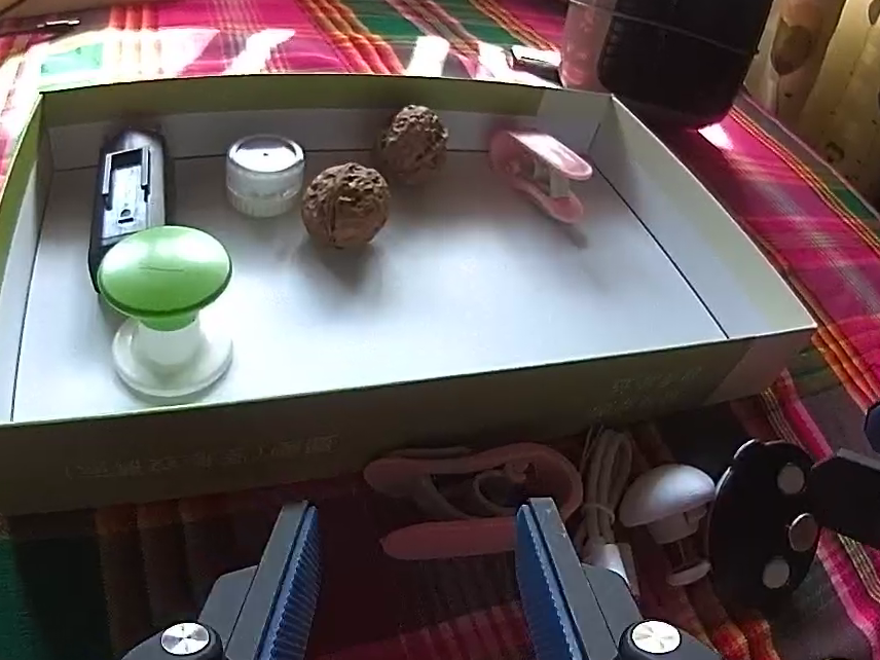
Q1. To set a cup down right next to the white mushroom-shaped knob, which side of the image should it go on, right or left?
A1. right

Q2. One person says the pink clip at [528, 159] is left of the white mushroom-shaped knob in the camera view; another says right. Which word did the correct person use: right or left?
A2. left

Q3. If one person said the pink clip is left of the walnut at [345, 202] and another said the walnut is left of the pink clip, which claim would be wrong, the second claim or the first claim?
A3. the first claim

Q4. Which direction should the pink clip be pushed, away from the camera or toward the camera, so it ends up the same distance from the lens as the white mushroom-shaped knob?
A4. toward the camera

